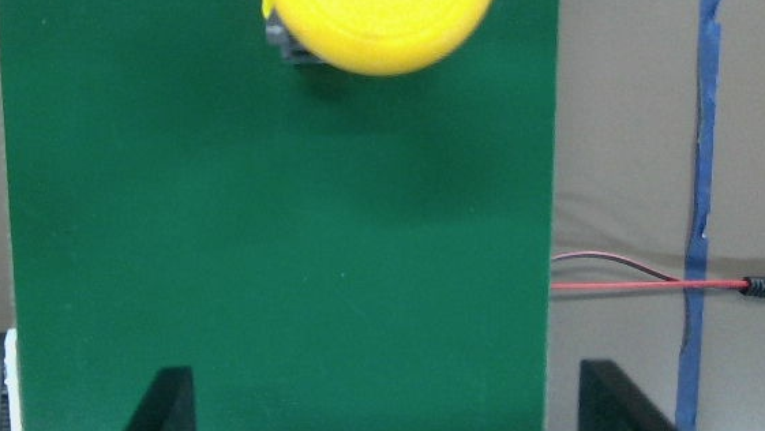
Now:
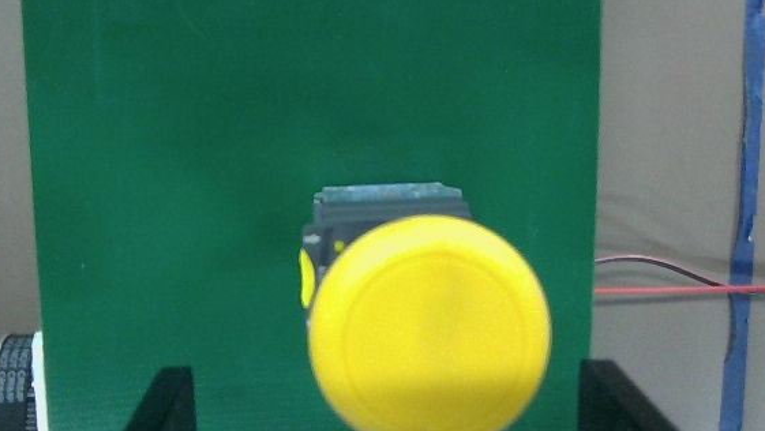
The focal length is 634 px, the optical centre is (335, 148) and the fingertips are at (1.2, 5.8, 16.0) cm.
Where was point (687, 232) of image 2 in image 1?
[644, 229]
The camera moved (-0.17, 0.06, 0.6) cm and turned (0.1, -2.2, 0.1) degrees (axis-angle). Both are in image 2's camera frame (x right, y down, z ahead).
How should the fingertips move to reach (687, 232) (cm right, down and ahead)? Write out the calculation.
In image 1: (644, 229)
Lens distortion: small
With the camera's turn undone = (644, 229) rotated by (-0.1, 2.2, -0.1) degrees = (675, 231)
Shift in x = 675 - 687 = -12 px
Pixels from centre = 675 - 335 = 340 px
Depth = (focal length * move right - pixels from centre * move ahead) / shift = (634 * (-0.17) - 340 * 0.6) / (-12) = (-107.78 - 204) / (-12) = -311.78 / (-12) = 26.0 cm
Right of the camera = (x - centre x) * depth / focal length = (687 - 335) * 26.0 / 634 = 14.4 cm
Down from the camera = (y - centre y) * depth / focal length = (232 - 148) * 26.0 / 634 = 3.4 cm
From the fingertips = (right, down, depth) - fingertips = (14.4, 3.4, 26.0) - (1.2, 5.8, 16.0) = (13.2, -2.4, 10.0) cm
Between the fingers? no
